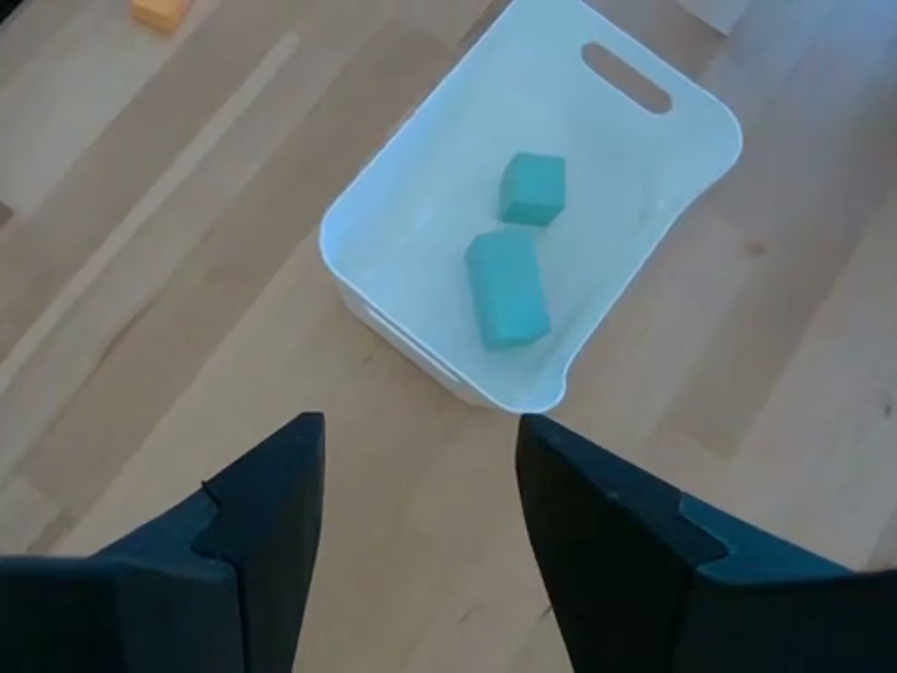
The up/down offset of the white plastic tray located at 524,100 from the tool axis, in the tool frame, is 2.7 inches up.
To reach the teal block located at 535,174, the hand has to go right.
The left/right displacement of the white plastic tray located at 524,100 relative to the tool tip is 3.6 inches right.
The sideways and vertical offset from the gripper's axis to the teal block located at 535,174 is 3.6 inches right and 1.0 inches up.
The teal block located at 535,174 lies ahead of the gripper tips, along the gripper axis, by 10.6 inches.
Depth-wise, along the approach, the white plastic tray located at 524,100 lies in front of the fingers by 12.4 inches.
